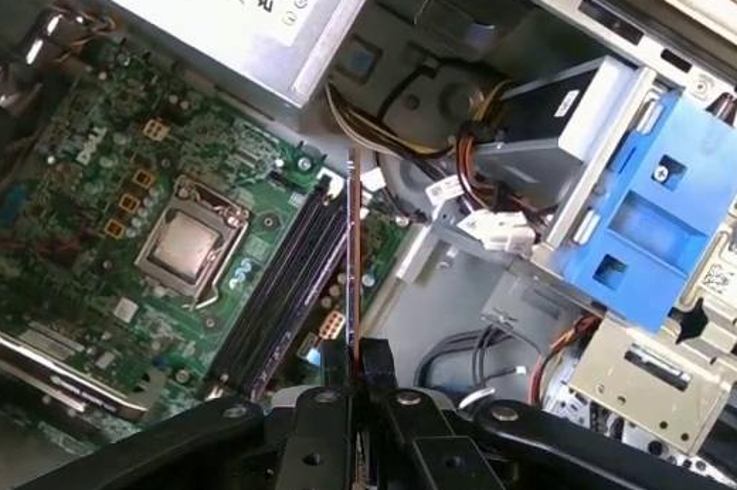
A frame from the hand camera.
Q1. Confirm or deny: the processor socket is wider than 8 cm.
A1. nope

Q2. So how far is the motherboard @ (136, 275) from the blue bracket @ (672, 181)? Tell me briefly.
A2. The distance from the motherboard @ (136, 275) to the blue bracket @ (672, 181) is 29.4 cm.

